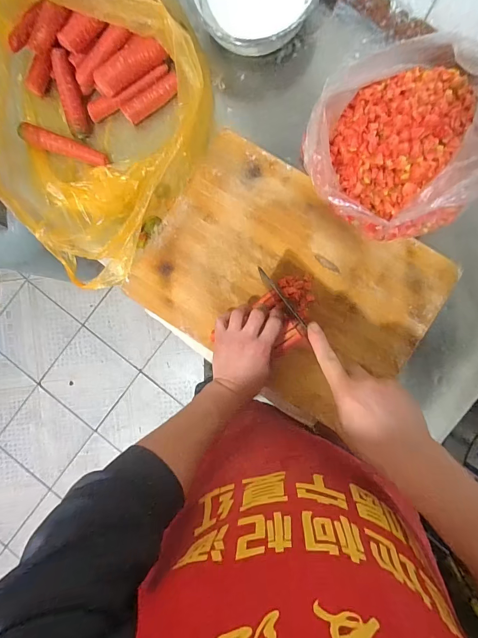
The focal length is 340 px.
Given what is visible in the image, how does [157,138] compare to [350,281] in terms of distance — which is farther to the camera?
[157,138]

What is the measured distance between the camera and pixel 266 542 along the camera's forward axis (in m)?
0.280

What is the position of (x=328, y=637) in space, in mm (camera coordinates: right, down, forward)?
(51, 182, 196)

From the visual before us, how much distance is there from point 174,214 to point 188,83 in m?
0.179

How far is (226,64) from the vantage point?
0.553m

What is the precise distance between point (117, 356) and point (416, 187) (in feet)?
3.986

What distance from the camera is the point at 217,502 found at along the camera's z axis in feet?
1.193

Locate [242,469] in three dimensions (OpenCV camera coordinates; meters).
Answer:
(0.004, 0.177, 0.403)

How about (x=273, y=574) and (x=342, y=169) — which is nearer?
(x=273, y=574)

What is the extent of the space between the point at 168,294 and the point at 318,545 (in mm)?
392

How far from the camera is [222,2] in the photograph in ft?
1.768

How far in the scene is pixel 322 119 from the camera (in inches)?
17.06

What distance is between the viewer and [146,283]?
0.547 metres

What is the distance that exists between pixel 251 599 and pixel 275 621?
0.99 inches

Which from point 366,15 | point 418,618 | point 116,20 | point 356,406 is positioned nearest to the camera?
point 418,618

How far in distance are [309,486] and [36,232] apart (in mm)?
503

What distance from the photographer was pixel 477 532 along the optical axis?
283 millimetres

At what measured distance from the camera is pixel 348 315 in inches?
20.69

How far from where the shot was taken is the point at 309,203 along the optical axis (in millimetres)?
536

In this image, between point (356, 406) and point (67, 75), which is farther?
point (67, 75)

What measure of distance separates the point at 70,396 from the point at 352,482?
52.24 inches

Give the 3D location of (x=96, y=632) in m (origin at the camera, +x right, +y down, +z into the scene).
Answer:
(-0.103, 0.226, 0.246)

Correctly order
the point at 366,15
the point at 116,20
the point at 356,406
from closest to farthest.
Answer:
the point at 356,406
the point at 116,20
the point at 366,15
